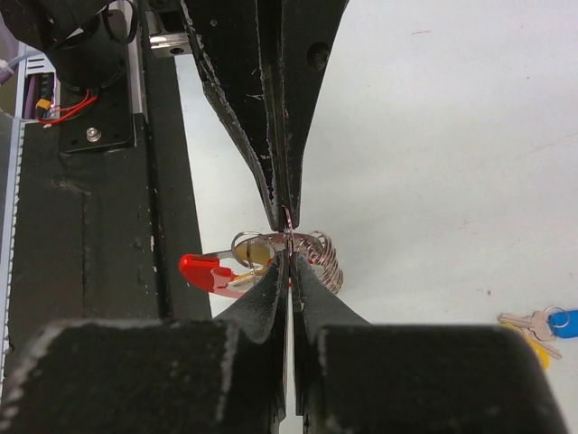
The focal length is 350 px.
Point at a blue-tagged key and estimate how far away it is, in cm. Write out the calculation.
Location: (563, 323)
Edges: (563, 311), (563, 337)
Size in the image = 337 - 311 = 26 px
Actual size ≈ 2.2 cm
Distance = focal length · actual size / size in the image = 350 · 2.2 / 26 = 29.6 cm
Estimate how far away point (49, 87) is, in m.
0.39
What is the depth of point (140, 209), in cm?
33.1
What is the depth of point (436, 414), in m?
0.03
